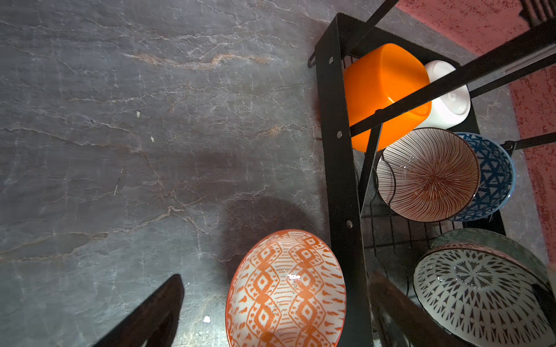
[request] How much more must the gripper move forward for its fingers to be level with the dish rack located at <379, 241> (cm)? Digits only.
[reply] 14.3
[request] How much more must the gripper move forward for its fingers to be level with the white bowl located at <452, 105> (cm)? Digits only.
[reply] 24.3
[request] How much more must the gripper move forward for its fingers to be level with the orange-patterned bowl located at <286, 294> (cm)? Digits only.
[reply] 7.3
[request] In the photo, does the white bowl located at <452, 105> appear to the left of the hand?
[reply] no
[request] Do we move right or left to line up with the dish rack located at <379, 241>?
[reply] right
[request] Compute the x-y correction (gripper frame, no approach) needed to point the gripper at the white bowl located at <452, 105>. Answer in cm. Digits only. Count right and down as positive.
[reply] 26.8, -4.0
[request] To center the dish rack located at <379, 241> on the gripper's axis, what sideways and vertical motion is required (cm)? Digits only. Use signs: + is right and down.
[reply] 14.7, 11.9
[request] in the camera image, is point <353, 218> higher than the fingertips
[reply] yes
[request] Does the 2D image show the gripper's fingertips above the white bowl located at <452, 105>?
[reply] no
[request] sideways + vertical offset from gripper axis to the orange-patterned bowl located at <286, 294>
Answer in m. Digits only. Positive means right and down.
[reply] 0.012, 0.123
